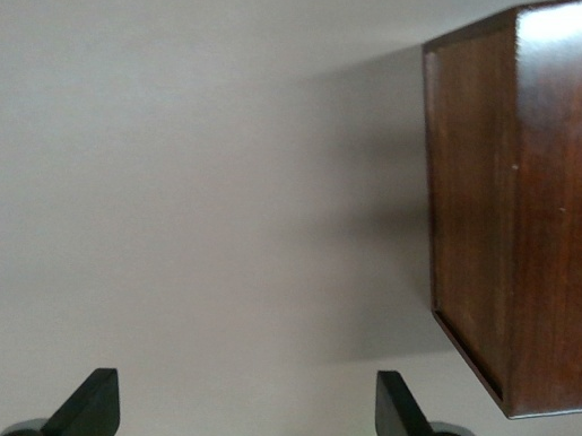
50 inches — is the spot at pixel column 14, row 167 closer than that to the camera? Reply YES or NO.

YES

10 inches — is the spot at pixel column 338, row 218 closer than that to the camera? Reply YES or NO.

NO

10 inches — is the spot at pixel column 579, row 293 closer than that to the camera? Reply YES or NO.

NO

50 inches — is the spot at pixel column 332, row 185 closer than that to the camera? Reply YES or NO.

YES

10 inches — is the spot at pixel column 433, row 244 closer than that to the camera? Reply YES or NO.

NO

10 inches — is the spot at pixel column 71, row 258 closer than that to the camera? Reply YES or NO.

NO

